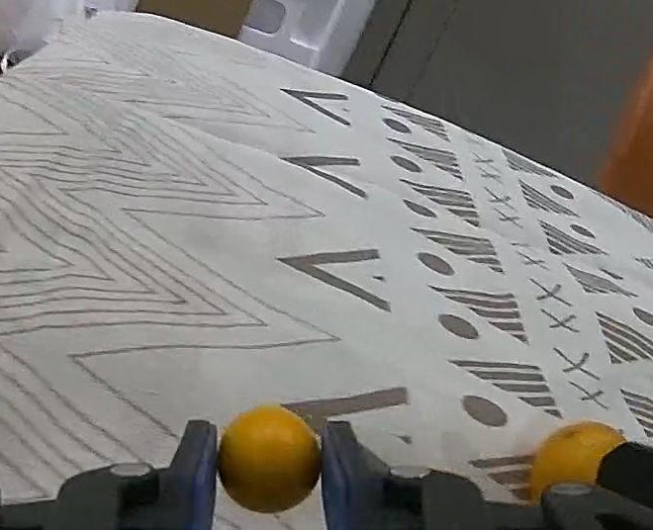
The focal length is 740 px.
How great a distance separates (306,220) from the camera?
317 millimetres

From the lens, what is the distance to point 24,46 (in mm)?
1403

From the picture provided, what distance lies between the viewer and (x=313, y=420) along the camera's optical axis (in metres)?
0.22

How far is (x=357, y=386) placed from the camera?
240 mm

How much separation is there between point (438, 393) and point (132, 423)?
0.11m

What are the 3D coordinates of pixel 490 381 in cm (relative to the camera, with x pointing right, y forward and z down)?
(6.2, 27.3, 4.4)

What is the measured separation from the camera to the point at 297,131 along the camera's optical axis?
1.271 ft

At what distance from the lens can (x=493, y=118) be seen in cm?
174.2

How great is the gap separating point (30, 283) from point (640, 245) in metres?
0.40

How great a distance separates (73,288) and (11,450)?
6.6 centimetres

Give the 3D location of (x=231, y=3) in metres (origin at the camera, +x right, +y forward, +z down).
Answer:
(-0.207, 1.564, -0.584)

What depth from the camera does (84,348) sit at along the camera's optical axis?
0.21 metres

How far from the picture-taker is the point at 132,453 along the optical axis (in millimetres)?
186

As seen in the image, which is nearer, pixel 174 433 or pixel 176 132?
pixel 174 433

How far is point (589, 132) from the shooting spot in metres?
1.75

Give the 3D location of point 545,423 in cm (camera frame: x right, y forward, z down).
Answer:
(8.3, 26.5, 5.9)

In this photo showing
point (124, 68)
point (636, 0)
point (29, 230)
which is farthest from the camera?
point (636, 0)

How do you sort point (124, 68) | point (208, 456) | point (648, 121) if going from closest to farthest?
point (208, 456), point (124, 68), point (648, 121)

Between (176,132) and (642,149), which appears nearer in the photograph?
(176,132)

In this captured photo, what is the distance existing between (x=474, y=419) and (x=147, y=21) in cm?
32.4

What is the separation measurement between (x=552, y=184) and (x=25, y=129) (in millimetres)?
346

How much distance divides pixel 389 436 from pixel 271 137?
192 mm

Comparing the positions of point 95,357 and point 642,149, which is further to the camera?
point 642,149
